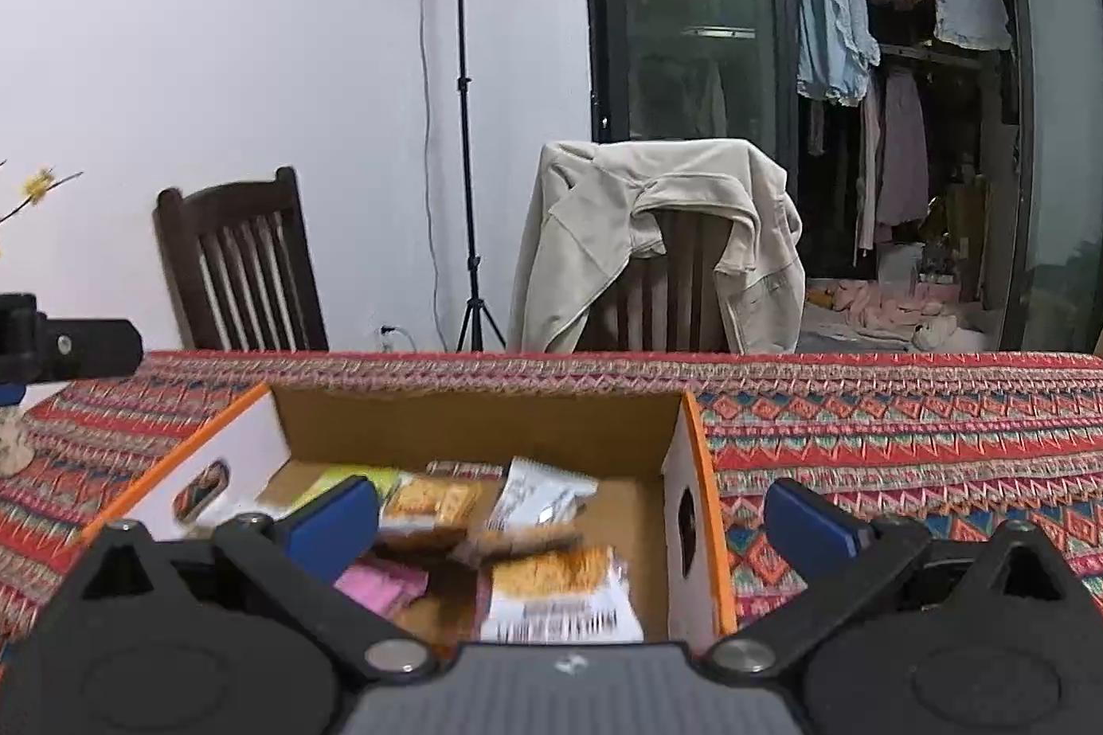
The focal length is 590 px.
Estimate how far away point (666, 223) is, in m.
1.145
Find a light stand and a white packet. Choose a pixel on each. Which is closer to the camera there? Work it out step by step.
Light stand: pixel (476, 308), depth ≈ 189.8 cm
White packet: pixel (538, 495), depth ≈ 37.3 cm
Depths: 37.3 < 189.8
Answer: white packet
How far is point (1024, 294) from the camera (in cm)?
194.9
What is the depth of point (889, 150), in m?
2.776
